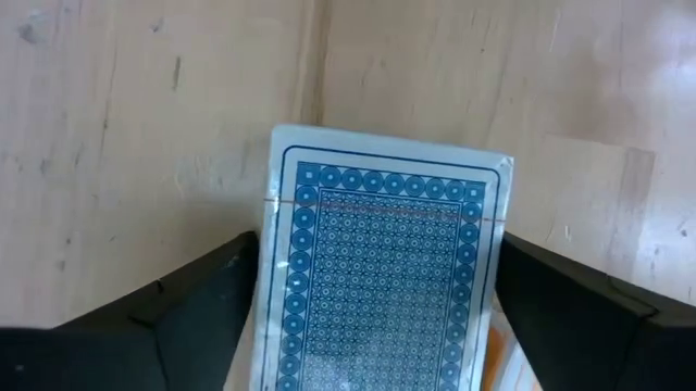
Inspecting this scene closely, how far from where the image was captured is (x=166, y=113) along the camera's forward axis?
0.084 meters

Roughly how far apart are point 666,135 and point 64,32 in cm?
16.1

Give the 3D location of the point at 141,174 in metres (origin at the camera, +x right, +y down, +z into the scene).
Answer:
(-0.050, -0.004, 0.086)

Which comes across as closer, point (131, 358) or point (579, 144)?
point (131, 358)

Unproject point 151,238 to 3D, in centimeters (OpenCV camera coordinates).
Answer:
(-4.9, 1.2, 8.8)

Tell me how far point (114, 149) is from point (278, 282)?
2.01 inches

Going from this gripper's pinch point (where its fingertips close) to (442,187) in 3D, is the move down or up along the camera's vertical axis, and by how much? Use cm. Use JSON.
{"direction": "up", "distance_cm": 1.9}

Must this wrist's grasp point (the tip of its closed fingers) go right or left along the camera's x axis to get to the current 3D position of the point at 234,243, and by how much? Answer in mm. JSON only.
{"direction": "left", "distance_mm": 38}

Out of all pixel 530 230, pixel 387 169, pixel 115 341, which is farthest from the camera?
pixel 530 230

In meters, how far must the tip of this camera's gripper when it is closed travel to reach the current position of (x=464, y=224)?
0.033

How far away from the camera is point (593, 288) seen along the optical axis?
0.068m

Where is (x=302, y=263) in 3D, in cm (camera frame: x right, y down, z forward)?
(-1.0, 1.6, 7.9)

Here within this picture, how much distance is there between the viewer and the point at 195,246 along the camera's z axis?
0.089m

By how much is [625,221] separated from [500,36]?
6.7 cm

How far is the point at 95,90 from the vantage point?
3.22 inches

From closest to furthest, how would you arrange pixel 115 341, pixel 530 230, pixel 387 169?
pixel 115 341 < pixel 387 169 < pixel 530 230

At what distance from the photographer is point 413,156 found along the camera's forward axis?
80mm

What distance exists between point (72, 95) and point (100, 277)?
0.146 ft

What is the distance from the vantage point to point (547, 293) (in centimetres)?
7.8

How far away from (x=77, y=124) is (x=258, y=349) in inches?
2.66

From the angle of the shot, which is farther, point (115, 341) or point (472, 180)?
point (472, 180)

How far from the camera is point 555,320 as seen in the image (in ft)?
0.252

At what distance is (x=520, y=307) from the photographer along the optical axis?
0.087 meters

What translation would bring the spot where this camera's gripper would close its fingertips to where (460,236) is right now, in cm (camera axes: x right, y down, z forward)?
(1.6, -0.8, -2.6)

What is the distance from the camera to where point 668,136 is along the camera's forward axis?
0.335 feet

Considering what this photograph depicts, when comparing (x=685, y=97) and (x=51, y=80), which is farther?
(x=685, y=97)
